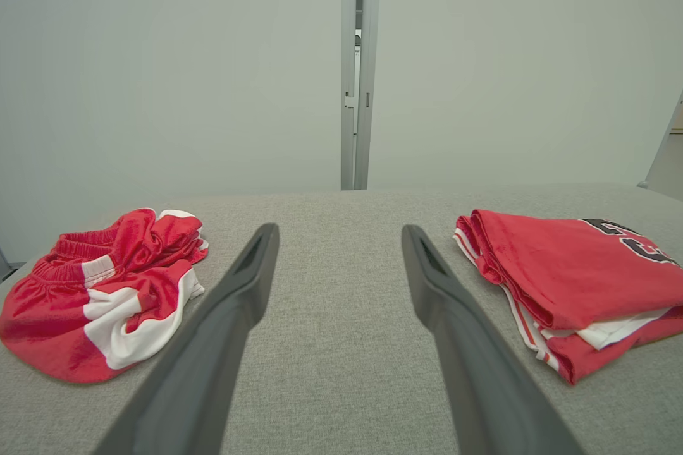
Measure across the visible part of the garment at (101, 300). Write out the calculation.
Physical size ≈ 18.9 cm
Endpoints: (38, 369), (185, 212)
Apparent size = √((185 - 38)² + (369 - 212)²) = 215 px
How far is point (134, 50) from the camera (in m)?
0.670
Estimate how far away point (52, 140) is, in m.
0.735
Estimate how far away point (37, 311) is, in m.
0.228
